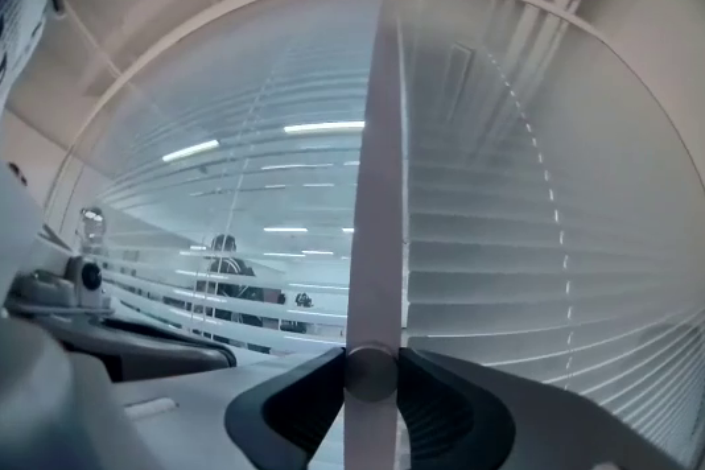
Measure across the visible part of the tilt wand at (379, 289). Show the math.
Real size ≈ 2.9 cm
Opposite edges: (349, 289), (401, 290)
Apparent size = √((401 - 349)² + (290 - 289)²) = 52 px
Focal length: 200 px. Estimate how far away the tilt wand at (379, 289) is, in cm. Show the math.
Depth = focal length · real size / apparent size = 200 · 2.9 / 52 = 11.2 cm
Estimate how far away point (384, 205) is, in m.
0.115
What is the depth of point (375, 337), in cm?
10.2
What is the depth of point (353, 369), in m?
0.096
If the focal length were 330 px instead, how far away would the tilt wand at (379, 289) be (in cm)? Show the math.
Depth = focal length · real size / apparent size = 330 · 2.9 / 52 = 18.4 cm
